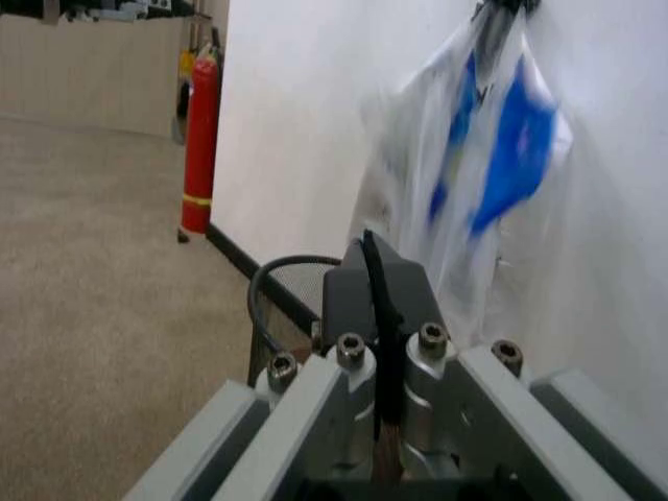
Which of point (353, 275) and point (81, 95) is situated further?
point (81, 95)

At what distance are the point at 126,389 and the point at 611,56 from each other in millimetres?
816

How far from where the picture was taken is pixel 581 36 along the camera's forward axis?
0.45 meters

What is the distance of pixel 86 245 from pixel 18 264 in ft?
0.51

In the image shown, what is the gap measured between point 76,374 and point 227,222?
55.0cm

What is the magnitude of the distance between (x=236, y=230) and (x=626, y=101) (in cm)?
90.1

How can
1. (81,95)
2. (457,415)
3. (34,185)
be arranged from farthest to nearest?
(81,95) > (34,185) > (457,415)

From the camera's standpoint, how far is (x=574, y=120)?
0.46 metres

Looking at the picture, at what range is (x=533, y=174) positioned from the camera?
0.44 metres

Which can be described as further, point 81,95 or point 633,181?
point 81,95

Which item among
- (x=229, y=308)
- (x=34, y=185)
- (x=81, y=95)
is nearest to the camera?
(x=229, y=308)

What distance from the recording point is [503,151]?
475 millimetres

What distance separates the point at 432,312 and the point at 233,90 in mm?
1018

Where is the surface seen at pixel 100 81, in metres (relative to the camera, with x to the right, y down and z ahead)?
(-1.352, -0.759, 1.968)

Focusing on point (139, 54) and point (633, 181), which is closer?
point (633, 181)

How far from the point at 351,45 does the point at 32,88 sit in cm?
198.7

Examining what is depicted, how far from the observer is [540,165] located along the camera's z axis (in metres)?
0.43

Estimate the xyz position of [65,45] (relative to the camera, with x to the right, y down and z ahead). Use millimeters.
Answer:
(-1457, -859, 1835)

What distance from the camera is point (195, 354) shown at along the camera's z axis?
27.06 inches

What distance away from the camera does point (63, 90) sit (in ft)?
6.10

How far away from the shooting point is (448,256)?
55.5 centimetres

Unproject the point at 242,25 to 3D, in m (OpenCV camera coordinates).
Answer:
(-0.246, -0.480, 0.942)

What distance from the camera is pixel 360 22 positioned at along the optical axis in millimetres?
684
